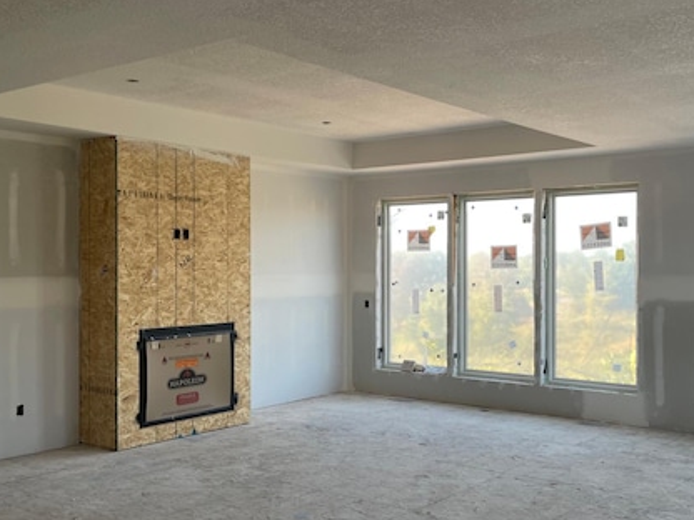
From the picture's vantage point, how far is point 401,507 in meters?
4.90

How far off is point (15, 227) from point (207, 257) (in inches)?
61.9

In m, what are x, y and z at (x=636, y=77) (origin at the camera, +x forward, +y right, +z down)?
(4.40, 1.61, -1.02)

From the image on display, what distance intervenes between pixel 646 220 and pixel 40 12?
5.55 metres

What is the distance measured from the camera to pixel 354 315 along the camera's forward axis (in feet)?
31.0

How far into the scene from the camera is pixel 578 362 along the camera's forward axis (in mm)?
7785

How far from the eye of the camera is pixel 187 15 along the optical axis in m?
3.43

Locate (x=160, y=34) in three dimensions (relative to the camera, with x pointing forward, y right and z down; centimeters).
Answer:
(372, -83, -101)

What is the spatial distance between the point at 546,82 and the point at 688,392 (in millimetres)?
3786

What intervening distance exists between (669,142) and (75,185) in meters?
5.01

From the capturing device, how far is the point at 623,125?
591 centimetres

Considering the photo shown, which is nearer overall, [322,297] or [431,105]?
[431,105]

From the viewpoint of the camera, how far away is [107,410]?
665 centimetres

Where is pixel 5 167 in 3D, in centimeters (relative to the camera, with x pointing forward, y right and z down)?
(646, -262, -71)

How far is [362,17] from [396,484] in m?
3.25

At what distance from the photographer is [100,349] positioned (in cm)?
670

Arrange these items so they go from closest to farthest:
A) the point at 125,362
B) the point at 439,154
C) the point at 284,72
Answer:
the point at 284,72 → the point at 125,362 → the point at 439,154

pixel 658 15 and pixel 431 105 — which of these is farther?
pixel 431 105

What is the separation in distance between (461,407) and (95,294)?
3819 millimetres

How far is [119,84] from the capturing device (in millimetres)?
6053

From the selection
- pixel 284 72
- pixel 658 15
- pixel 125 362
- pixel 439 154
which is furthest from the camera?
pixel 439 154

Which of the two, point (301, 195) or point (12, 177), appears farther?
point (301, 195)

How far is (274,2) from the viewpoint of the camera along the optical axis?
128 inches
